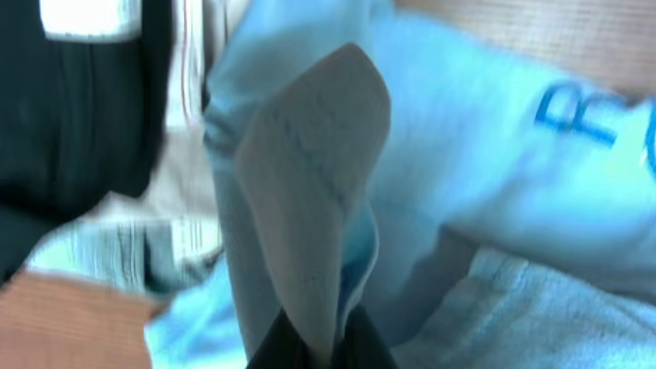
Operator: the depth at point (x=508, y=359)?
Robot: 23.5 centimetres.
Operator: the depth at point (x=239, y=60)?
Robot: 20.2 centimetres.
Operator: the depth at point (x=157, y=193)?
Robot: 21.0 centimetres.
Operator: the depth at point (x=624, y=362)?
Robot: 22.1 centimetres.
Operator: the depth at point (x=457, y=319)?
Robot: 23.8 centimetres.
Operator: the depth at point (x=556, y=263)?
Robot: 23.5 centimetres.
